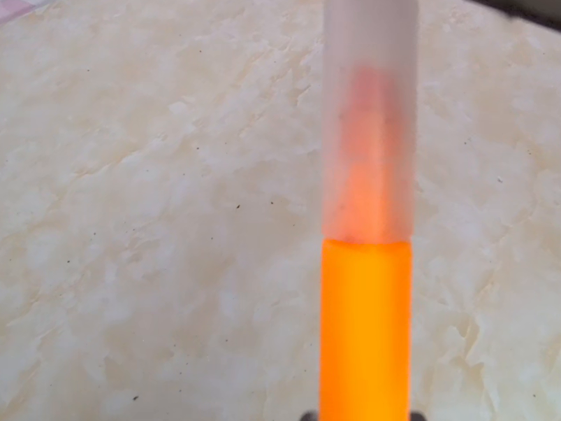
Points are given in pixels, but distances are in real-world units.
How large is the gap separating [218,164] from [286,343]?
0.475 feet

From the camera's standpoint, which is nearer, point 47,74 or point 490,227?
point 490,227

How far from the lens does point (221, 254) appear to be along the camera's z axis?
336 mm

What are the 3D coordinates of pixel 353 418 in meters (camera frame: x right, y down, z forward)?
(0.011, 0.028, 0.069)

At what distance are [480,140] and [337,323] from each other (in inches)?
12.99

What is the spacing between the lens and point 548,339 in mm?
271

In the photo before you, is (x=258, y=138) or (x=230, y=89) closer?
(x=258, y=138)

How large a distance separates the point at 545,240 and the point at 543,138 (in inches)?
3.54

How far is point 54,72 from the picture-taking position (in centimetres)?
45.9

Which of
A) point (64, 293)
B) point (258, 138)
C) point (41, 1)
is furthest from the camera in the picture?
point (41, 1)

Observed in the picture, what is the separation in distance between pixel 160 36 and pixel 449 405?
0.393 metres

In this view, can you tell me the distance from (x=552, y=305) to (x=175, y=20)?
41.4 cm

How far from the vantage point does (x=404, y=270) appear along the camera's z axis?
0.069 m

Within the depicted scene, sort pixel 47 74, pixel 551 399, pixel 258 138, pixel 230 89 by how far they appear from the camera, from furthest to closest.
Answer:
pixel 47 74 > pixel 230 89 > pixel 258 138 > pixel 551 399

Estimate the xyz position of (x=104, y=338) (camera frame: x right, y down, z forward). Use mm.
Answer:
(-104, 71, 318)

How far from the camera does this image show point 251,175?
1.207ft

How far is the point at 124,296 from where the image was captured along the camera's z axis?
331 mm

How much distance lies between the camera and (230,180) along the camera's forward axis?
0.369 meters

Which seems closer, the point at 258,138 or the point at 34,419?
the point at 34,419

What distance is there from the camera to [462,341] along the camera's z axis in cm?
27.9

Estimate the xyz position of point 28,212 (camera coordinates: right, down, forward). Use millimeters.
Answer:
(-178, -1, 379)

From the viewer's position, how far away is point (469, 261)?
1.000 ft

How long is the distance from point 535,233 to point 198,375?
0.775 feet
